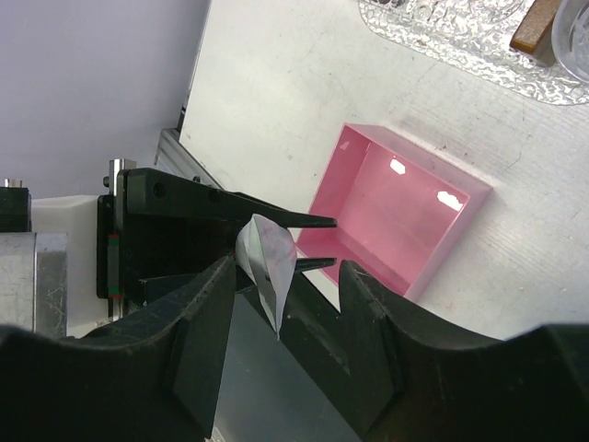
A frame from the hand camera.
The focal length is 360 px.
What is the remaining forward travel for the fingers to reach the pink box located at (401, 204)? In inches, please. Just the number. 8.1
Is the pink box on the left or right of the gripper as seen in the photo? right
